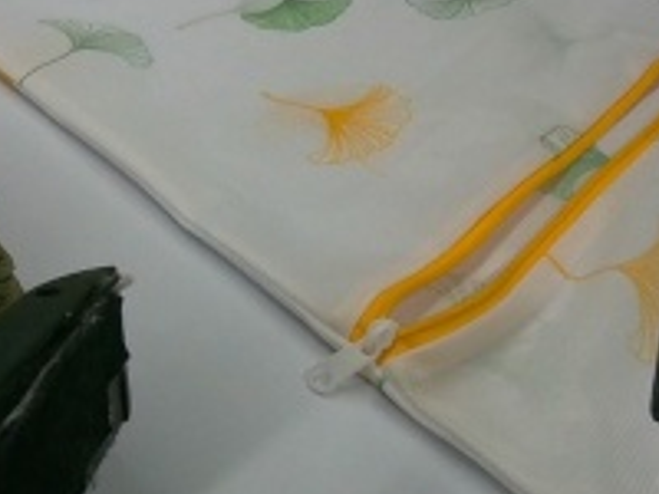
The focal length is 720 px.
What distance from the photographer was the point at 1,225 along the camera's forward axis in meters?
0.226

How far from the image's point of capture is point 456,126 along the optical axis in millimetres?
280

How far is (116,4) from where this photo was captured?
1.107 ft

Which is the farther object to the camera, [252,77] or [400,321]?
[252,77]

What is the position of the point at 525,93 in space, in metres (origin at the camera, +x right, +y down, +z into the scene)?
(0.082, -0.064, 0.300)

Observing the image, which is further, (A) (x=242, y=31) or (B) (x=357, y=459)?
(A) (x=242, y=31)

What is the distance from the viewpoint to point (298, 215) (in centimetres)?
23.6

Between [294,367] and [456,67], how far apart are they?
0.174m

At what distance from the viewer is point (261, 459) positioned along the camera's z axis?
0.174 metres

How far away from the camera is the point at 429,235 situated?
232mm

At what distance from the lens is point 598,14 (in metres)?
0.360

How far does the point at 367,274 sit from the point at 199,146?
85 millimetres

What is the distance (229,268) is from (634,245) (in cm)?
13.1

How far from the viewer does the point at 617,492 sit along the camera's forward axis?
0.563ft

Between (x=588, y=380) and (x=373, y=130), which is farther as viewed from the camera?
(x=373, y=130)

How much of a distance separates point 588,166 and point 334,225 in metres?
0.102

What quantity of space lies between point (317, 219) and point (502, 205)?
0.062 m

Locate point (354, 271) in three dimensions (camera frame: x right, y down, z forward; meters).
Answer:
(0.008, 0.008, 0.219)

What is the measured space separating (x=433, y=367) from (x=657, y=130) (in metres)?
0.159

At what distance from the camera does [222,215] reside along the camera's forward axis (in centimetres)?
23.4

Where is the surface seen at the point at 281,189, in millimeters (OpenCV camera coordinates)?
(-16, -20, 246)
